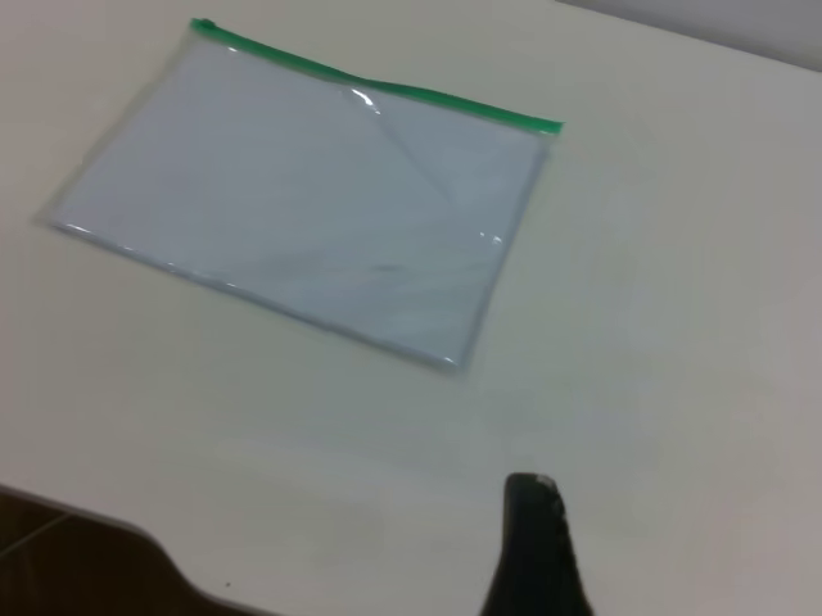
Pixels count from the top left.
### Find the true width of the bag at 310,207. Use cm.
The span of the bag at 310,207 from edge to edge is 31 cm.

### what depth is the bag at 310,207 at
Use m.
The z-distance from the camera to the bag at 310,207 is 0.58 m.

